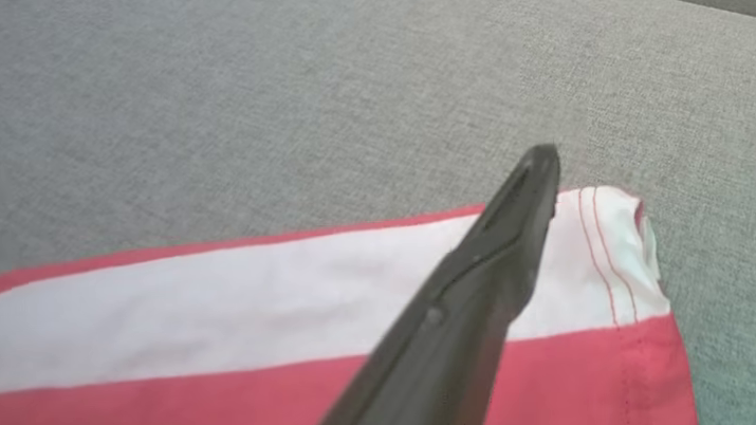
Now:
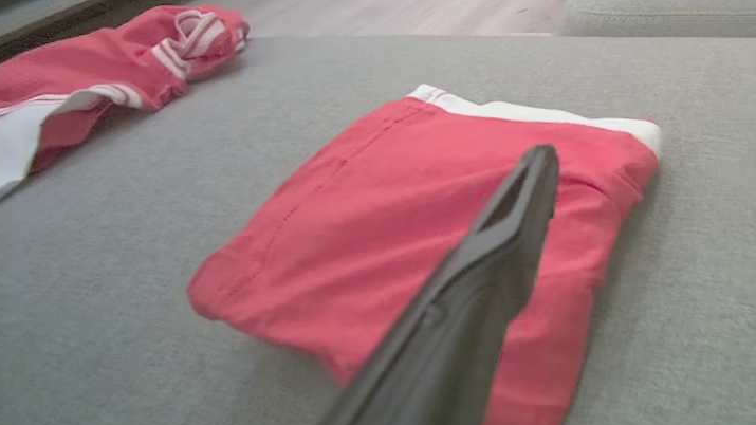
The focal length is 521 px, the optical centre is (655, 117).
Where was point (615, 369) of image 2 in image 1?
out of view
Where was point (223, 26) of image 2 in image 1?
out of view
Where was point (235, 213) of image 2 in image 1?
out of view
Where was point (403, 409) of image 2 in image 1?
on the gripper
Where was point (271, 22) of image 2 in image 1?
out of view
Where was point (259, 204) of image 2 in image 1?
out of view
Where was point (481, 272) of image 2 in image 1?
on the gripper
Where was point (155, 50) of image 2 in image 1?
out of view
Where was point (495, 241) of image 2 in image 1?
on the gripper
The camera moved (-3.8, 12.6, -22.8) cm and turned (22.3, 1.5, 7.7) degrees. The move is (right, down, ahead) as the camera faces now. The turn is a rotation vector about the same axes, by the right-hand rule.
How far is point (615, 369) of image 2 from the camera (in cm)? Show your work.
Same point in image 1: out of view, so can't triangulate
Estimated depth ≈ 19.7 cm
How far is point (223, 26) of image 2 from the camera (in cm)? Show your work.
Same point in image 1: out of view, so can't triangulate
Estimated depth ≈ 44.3 cm
